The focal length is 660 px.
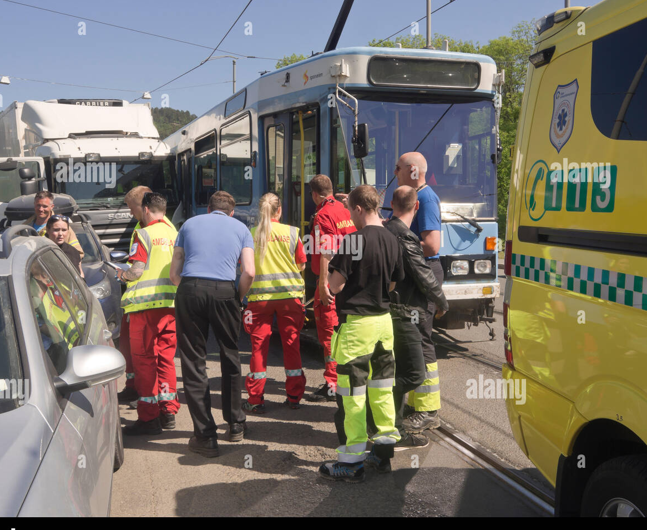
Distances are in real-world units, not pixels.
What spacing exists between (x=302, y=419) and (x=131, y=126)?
37.4 ft

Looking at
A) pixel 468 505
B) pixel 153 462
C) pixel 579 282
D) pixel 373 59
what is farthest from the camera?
pixel 373 59

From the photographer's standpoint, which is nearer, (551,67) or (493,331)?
(551,67)

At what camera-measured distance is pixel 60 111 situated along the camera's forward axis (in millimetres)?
14387

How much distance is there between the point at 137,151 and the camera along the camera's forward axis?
45.5 ft

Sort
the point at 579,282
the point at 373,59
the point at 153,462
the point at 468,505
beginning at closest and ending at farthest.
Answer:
the point at 579,282 → the point at 468,505 → the point at 153,462 → the point at 373,59

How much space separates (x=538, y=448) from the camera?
9.74ft

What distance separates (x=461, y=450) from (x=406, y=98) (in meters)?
4.07

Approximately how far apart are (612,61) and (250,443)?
3708mm

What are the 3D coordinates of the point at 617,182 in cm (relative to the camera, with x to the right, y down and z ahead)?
(107, -30, 237)

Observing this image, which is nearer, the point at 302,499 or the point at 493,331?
the point at 302,499

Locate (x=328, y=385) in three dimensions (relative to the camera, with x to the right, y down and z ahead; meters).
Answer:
(0.05, 1.12, 6.04)

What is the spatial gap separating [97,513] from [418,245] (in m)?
2.86

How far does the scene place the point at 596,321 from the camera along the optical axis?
2.45 m

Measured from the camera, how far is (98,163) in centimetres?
1352

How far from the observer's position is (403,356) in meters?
4.67

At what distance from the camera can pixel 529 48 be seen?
3925 cm

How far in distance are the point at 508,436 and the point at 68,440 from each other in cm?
358

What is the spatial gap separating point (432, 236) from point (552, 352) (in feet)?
7.75

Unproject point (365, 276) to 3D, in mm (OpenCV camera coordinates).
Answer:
(271, 71, 4180)

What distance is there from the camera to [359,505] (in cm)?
392

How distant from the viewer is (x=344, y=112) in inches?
279

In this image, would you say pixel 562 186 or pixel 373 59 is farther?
pixel 373 59
